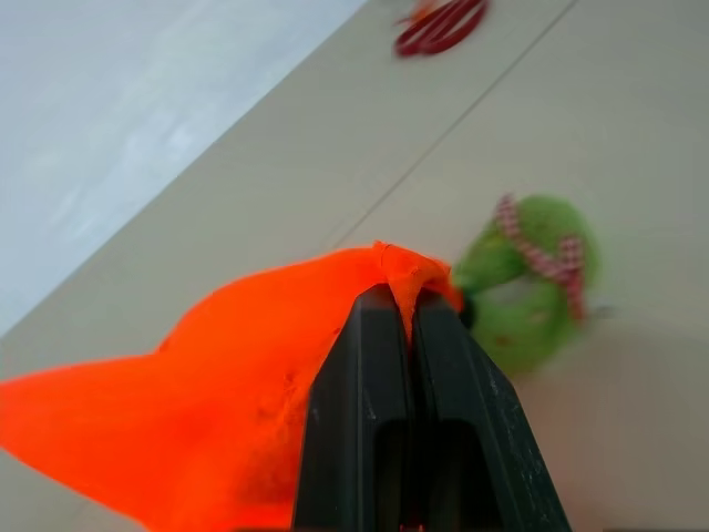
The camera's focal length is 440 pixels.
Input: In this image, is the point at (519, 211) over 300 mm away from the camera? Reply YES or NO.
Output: NO
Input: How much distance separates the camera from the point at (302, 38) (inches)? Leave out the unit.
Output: 24.3
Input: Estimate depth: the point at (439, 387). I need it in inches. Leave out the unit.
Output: 2.6
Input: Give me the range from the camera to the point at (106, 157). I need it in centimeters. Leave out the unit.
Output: 57.9
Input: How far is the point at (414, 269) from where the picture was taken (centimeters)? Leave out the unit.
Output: 8.8
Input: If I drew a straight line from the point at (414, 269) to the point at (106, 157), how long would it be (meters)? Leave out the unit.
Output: 0.616
